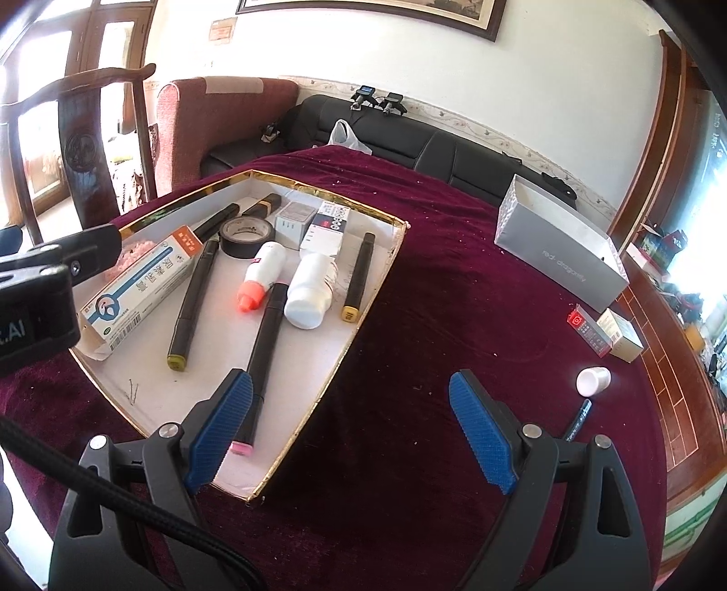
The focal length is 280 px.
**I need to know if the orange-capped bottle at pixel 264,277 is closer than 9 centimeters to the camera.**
No

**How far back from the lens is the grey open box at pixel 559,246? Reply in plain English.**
38 centimeters, roughly.

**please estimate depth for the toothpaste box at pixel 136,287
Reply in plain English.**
Roughly 17 centimeters from the viewpoint.

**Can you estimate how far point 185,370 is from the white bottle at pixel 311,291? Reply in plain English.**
About 11 centimeters.

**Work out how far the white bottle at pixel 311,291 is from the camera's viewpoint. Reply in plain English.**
21 centimeters or so.

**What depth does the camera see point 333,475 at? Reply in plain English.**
About 14 centimeters from the camera.

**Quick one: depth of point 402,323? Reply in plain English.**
25 centimeters from the camera.

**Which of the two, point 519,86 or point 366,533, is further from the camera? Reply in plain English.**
point 519,86

